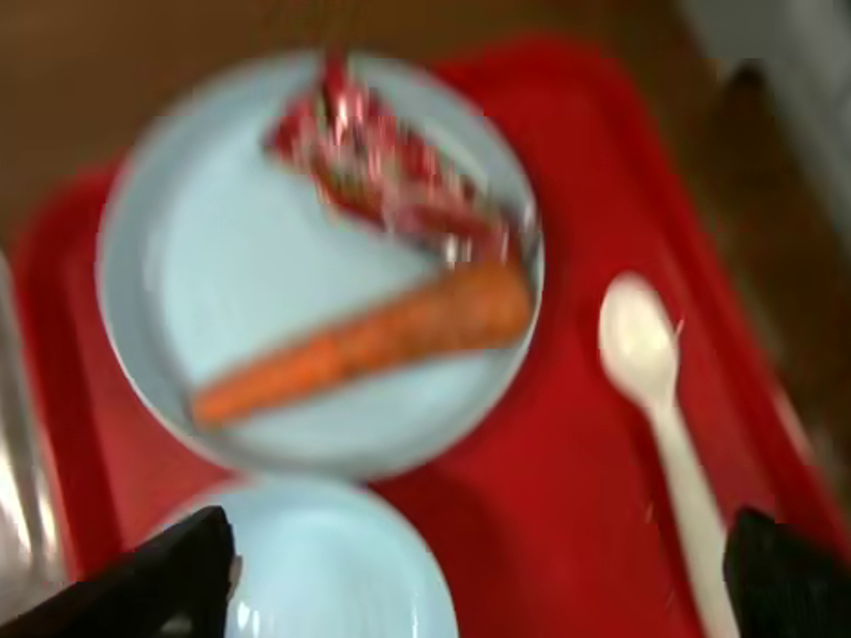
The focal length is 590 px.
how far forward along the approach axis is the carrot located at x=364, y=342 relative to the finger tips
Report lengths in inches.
about 5.2 inches
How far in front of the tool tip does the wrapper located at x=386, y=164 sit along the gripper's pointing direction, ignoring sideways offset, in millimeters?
about 195 millimeters
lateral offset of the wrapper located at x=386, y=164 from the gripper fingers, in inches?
left by 1.7 inches
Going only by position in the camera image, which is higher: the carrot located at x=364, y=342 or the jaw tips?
the carrot located at x=364, y=342
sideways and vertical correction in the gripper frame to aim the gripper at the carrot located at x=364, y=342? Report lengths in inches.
left by 1.8 inches / down by 1.3 inches
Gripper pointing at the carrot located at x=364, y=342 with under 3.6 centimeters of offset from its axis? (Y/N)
N
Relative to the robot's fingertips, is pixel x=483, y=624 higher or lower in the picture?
lower
